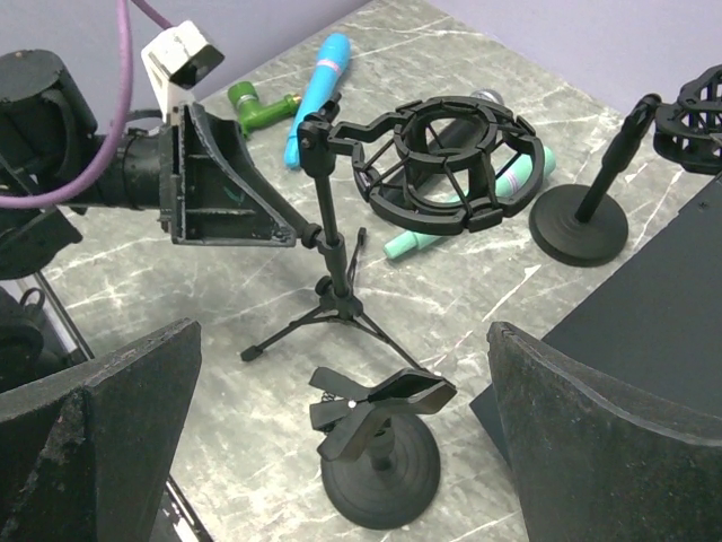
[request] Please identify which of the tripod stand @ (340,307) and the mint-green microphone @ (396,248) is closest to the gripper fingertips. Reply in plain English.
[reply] The nearer one: the tripod stand.
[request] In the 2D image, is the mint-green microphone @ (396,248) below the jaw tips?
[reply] No.
